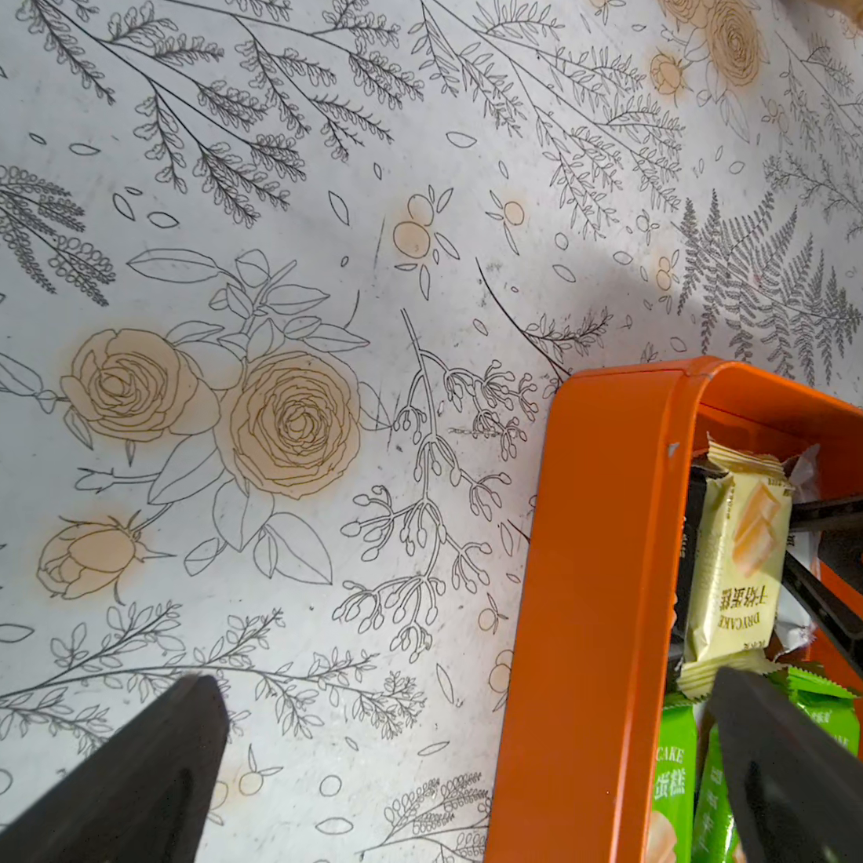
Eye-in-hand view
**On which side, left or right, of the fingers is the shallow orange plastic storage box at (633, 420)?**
right

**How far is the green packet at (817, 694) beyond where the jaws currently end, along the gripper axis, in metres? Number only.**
0.085

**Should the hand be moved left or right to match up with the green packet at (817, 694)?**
right

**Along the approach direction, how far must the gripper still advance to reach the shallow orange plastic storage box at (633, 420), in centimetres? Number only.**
8.1

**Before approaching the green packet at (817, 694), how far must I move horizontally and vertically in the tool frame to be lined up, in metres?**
right 0.155; down 0.122

